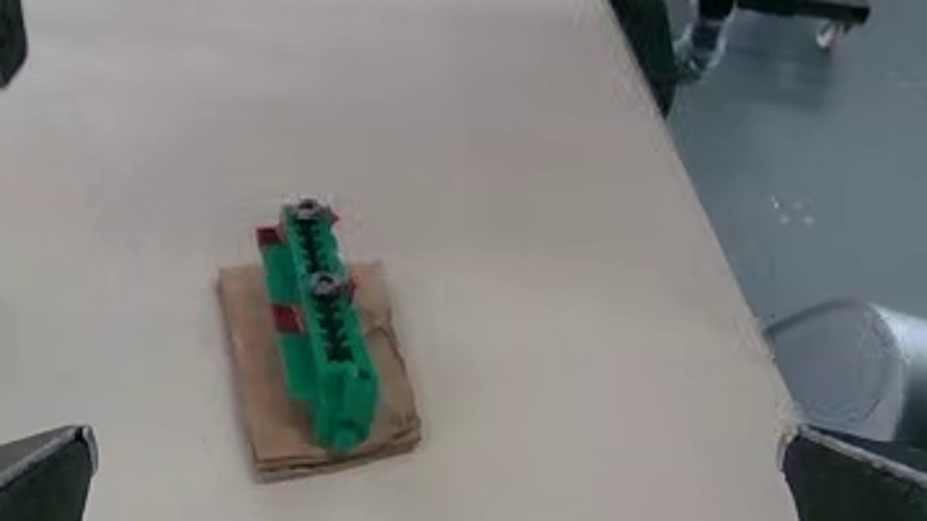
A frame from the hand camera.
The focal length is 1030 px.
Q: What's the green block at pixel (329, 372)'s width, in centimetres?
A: 1.3 centimetres
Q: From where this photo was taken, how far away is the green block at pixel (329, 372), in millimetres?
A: 154 millimetres
